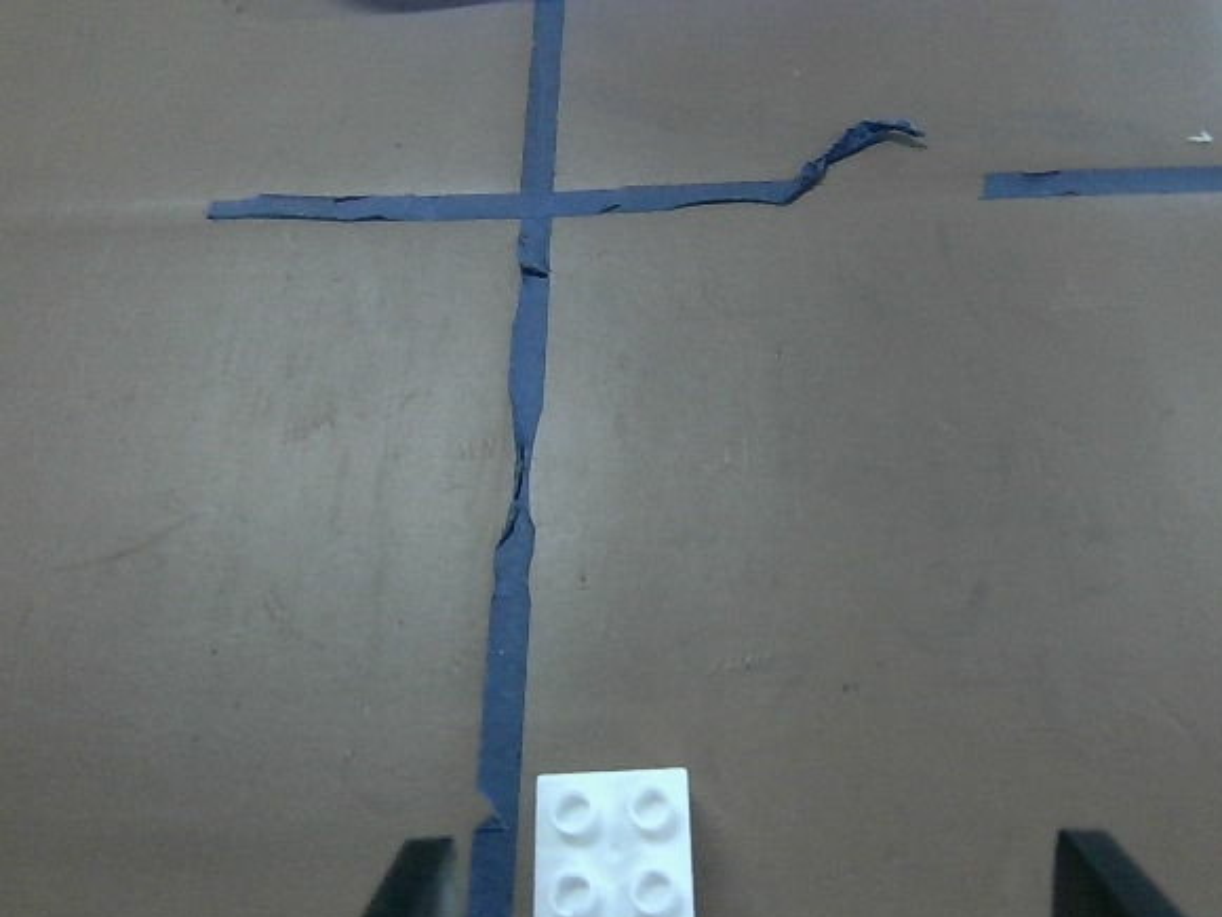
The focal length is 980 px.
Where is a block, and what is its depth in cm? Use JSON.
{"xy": [612, 831], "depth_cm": 19.9}
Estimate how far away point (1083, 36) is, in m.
0.32
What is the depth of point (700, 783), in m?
0.22
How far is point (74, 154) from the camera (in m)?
0.32
